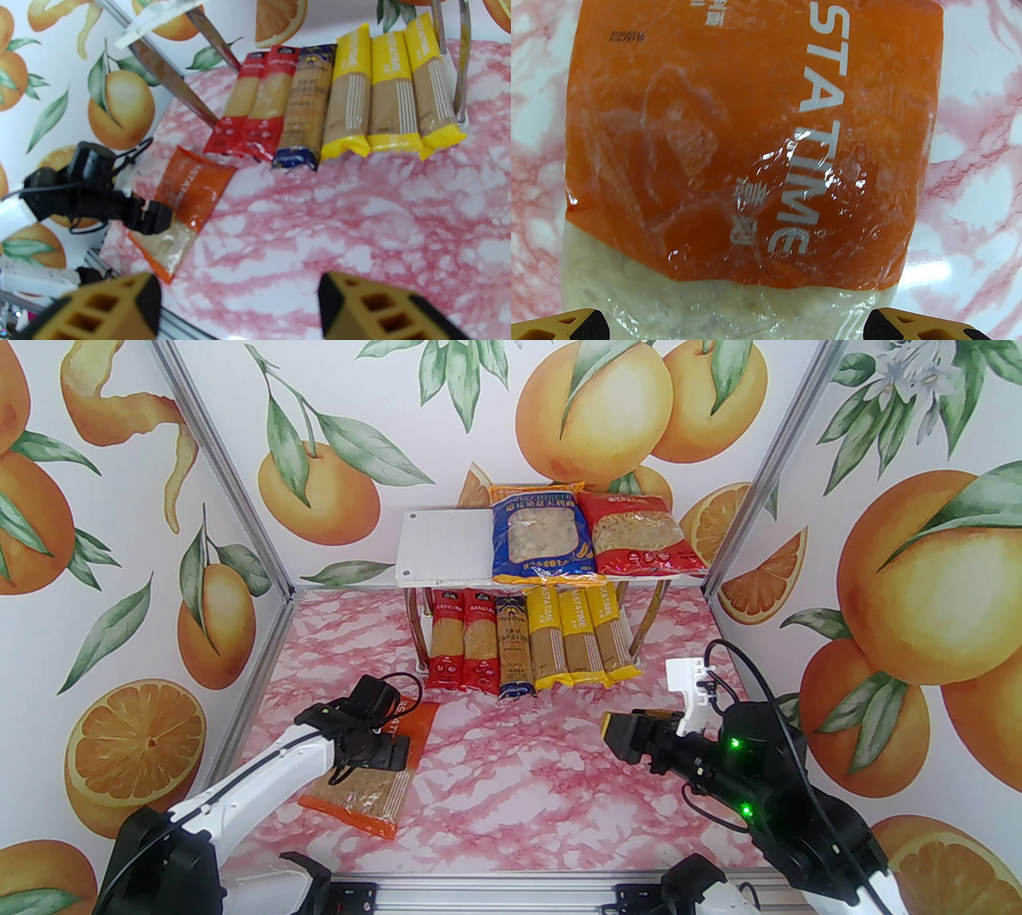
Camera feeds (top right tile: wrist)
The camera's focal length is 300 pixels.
- Sideways adjustment for the orange bag @ <750, 133> (mm)? Use signs: + is left.
= -12
- What's the approach-axis offset to the orange bag @ <750, 133> from the fingertips (mm)?
= 31
- To aim straight at the orange bag @ <750, 133>, how far up or down in the gripper's own frame should the gripper travel (mm)? Use signs: + is down.
= -54
